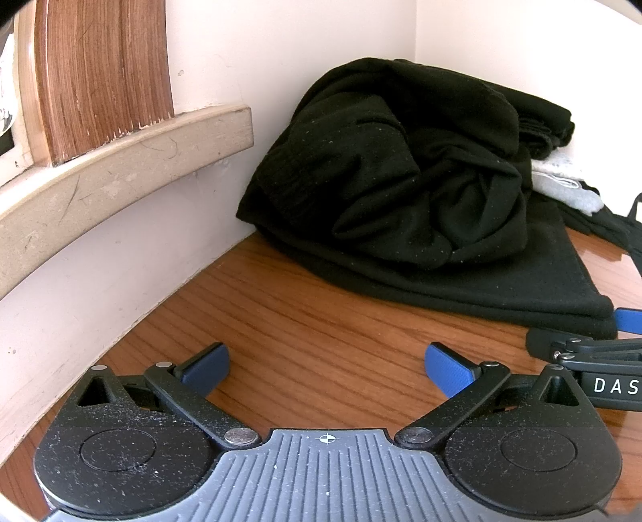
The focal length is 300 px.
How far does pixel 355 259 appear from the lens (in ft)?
0.644

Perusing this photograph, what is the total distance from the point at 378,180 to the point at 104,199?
14.7 cm

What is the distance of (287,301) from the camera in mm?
191

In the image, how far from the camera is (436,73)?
7.07 inches

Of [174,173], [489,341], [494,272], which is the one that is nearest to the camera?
[174,173]

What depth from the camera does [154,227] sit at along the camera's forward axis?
16.3 cm

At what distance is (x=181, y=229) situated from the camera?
0.182m

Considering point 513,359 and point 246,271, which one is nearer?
point 513,359

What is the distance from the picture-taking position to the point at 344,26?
22.1 cm

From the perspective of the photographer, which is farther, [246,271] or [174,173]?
[246,271]

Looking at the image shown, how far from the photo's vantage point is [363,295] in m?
0.197

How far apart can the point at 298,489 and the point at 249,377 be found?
0.348 feet

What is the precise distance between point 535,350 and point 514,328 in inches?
0.97

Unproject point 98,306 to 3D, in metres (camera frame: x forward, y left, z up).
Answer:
(0.139, 0.140, -0.019)

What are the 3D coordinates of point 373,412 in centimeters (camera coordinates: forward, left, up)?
(13.1, -2.1, -6.5)

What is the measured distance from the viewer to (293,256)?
0.223 meters

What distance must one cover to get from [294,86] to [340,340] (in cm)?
20.4

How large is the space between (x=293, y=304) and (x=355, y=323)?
0.136 ft

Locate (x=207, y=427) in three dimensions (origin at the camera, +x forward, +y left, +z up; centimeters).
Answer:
(6.3, 3.1, -3.8)

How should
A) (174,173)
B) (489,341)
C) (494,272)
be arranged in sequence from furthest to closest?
(494,272) > (489,341) > (174,173)

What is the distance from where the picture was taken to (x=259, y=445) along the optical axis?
6.1cm

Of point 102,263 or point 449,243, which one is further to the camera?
point 449,243

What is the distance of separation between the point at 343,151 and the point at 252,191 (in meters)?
0.081
